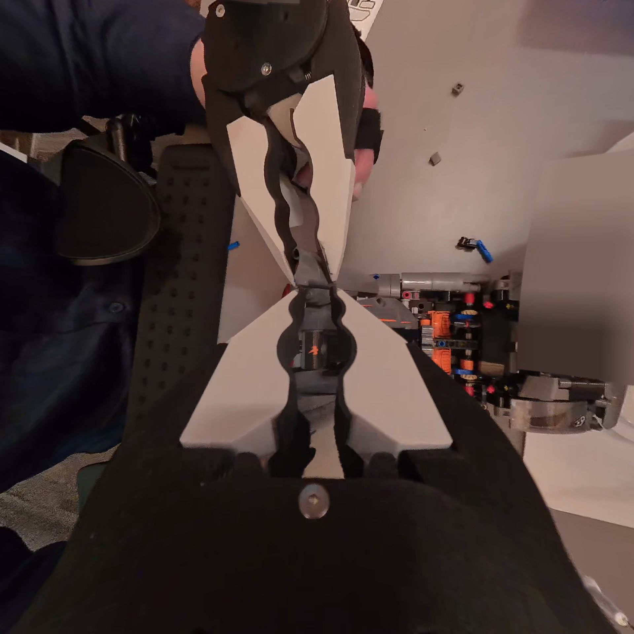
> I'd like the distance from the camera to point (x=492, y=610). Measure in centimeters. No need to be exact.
4
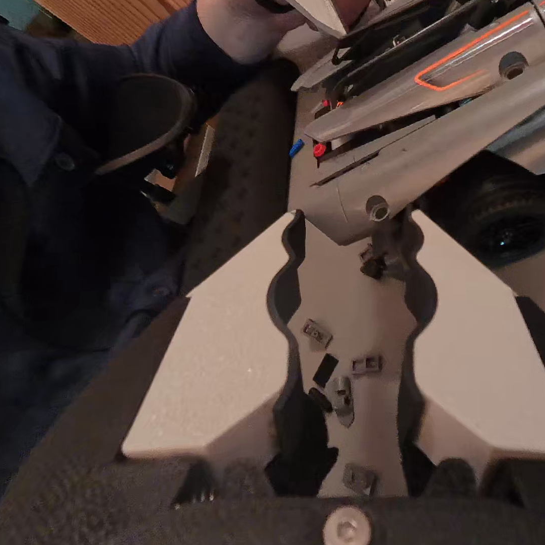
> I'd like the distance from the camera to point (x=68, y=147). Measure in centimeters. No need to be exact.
36
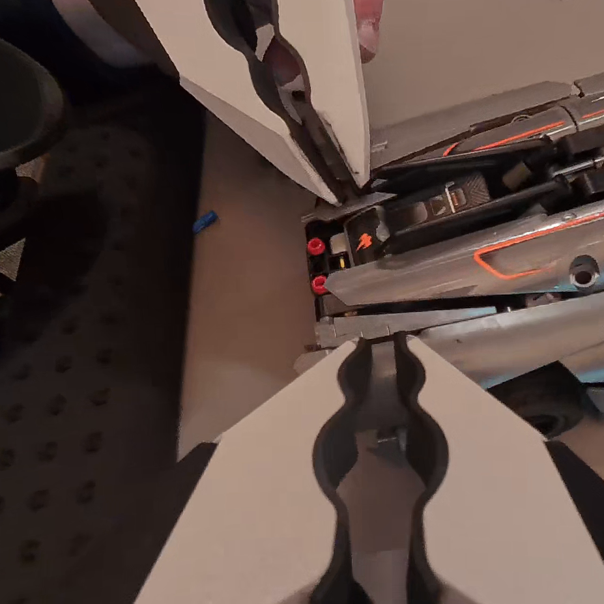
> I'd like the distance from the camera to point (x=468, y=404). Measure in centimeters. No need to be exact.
10
